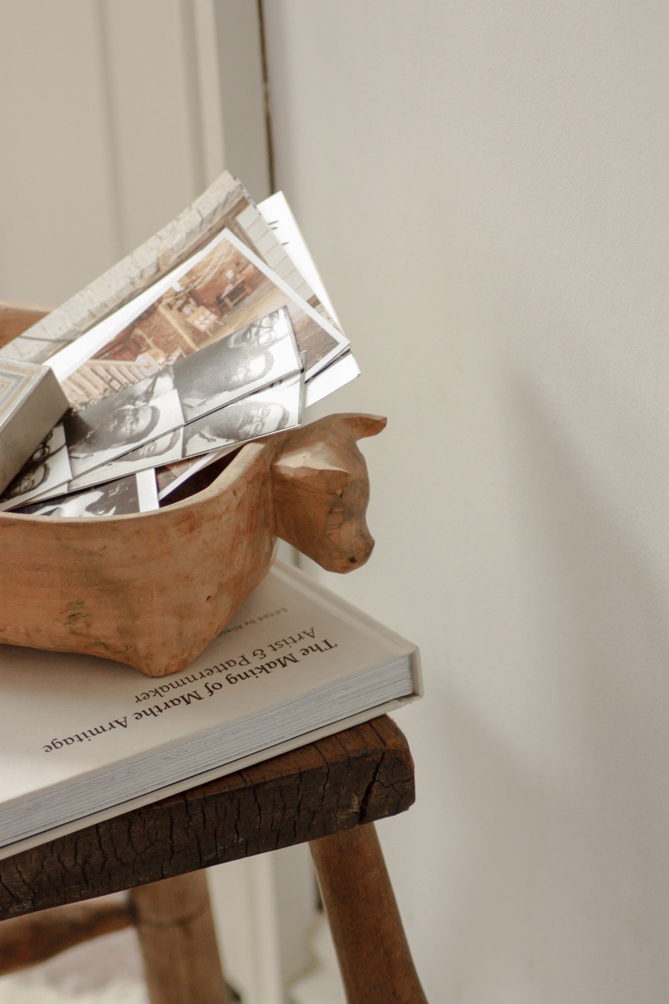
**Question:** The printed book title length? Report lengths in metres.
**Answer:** Estimated 0.15 m.

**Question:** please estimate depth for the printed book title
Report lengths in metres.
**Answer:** It's about 0.67 m away.

